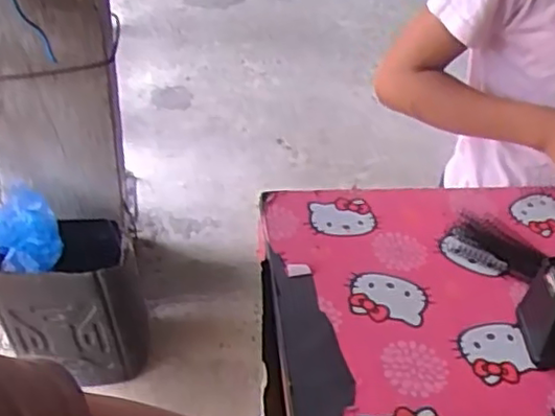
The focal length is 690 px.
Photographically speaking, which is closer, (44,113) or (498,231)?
(498,231)

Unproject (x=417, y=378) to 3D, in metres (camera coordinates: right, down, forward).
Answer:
(0.134, 0.163, 0.654)

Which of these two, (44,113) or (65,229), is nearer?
(44,113)

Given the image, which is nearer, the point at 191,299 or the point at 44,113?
the point at 44,113

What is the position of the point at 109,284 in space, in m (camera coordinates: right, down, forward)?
(-0.398, 0.182, 1.658)

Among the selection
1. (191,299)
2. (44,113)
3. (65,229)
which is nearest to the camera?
(44,113)

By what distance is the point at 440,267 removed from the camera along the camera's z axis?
788mm

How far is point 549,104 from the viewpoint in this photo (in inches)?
35.92

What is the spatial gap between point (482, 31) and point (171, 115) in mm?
2115

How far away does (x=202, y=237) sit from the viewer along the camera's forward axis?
2.318 m

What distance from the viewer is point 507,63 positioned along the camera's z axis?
0.902 m

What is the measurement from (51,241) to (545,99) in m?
1.150

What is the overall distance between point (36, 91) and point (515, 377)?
1232 millimetres

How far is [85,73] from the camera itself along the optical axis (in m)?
1.575

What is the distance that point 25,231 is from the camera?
160.8cm

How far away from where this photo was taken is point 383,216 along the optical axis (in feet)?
2.792

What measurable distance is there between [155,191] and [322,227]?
176.3 centimetres

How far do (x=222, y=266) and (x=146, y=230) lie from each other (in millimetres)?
325

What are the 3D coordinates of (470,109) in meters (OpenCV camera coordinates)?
(0.256, -0.131, 0.905)

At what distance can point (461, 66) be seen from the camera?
0.905 m

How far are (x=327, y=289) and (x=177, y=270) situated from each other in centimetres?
149.6

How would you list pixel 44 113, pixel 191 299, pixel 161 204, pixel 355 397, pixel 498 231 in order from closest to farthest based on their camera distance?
pixel 355 397 → pixel 498 231 → pixel 44 113 → pixel 191 299 → pixel 161 204

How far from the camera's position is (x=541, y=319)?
2.260 ft
